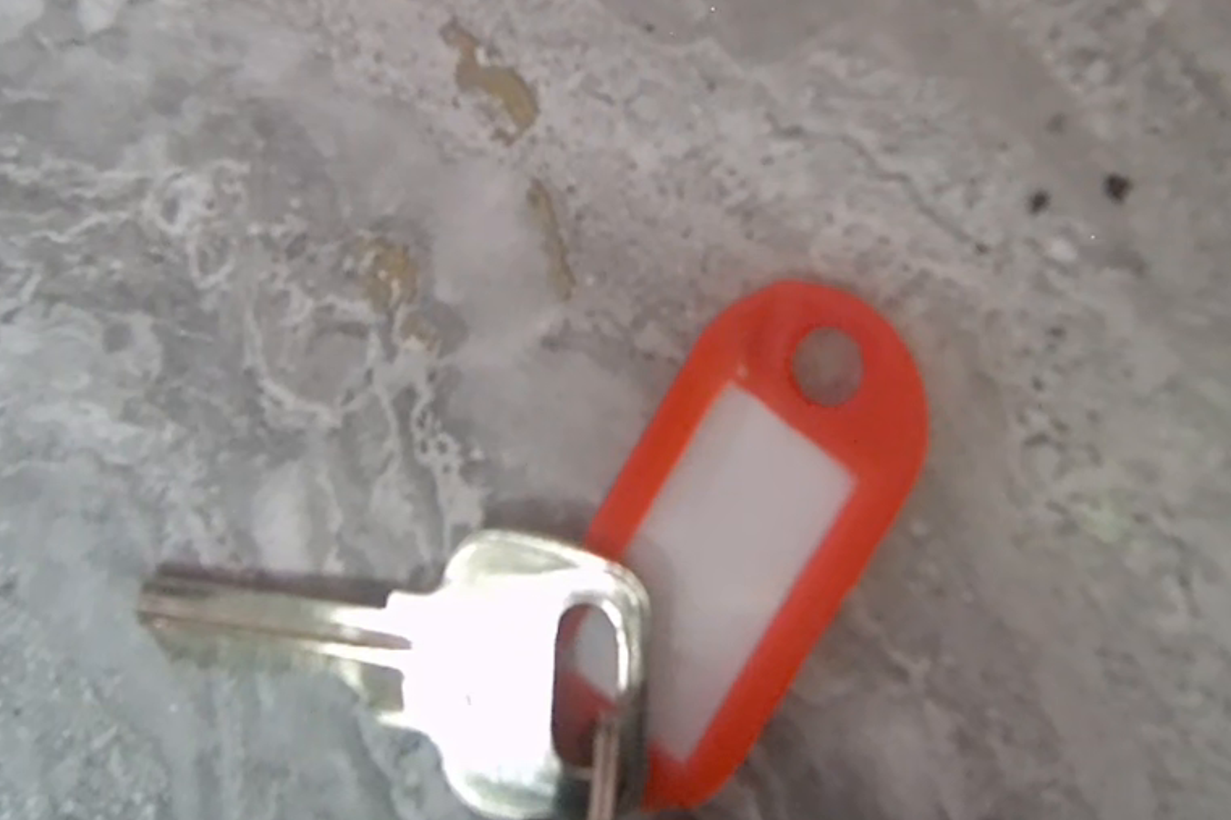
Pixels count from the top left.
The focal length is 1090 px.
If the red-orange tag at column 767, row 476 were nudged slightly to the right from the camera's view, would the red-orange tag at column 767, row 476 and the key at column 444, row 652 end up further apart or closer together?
further apart
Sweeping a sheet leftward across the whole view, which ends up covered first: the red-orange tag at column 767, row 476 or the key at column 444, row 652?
the red-orange tag
